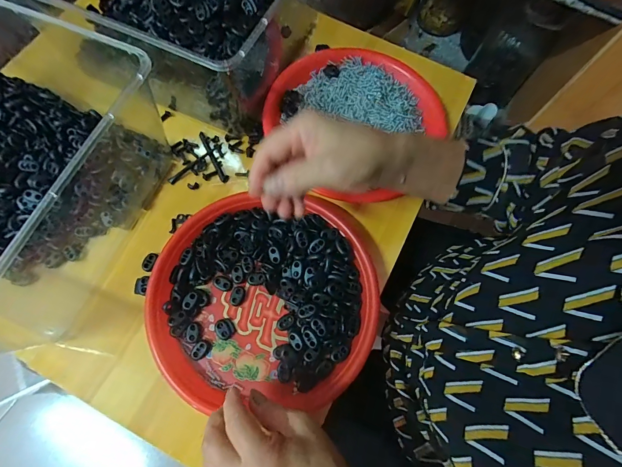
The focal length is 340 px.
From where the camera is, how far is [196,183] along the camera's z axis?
0.415m

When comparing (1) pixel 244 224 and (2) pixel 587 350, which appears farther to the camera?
(1) pixel 244 224

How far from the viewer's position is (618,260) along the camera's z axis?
197 mm

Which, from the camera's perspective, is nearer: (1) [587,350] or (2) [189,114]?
(1) [587,350]

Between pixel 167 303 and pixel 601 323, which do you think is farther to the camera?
pixel 167 303

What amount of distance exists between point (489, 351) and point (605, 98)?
604mm

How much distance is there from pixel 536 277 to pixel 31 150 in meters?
0.532

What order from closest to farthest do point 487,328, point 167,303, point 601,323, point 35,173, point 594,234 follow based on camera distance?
point 601,323, point 594,234, point 487,328, point 167,303, point 35,173

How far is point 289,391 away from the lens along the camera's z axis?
1.129ft

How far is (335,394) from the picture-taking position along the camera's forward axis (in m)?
0.327

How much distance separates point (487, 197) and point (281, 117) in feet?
0.873

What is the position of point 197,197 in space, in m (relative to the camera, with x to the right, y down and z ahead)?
(-0.139, -0.045, 0.411)

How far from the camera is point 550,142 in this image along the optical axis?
31.5 cm

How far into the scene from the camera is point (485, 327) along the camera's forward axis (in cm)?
25.6

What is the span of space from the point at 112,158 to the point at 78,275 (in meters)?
0.142

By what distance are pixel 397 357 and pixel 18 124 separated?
522 mm

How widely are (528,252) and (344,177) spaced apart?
0.145 metres

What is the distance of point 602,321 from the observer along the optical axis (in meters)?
0.196

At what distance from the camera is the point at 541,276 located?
0.755 ft

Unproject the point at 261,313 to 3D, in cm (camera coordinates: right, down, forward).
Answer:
(-5.5, 8.8, 36.9)

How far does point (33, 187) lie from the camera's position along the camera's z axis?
1.245 feet

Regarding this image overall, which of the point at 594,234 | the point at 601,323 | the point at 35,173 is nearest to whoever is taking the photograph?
the point at 601,323

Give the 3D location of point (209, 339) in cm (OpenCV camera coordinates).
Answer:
(-10.8, 11.4, 35.8)
